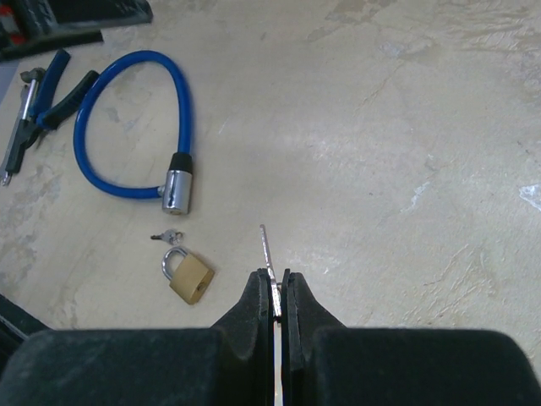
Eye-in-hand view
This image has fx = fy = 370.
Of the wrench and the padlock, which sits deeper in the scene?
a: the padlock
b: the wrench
b
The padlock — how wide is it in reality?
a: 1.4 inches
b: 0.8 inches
a
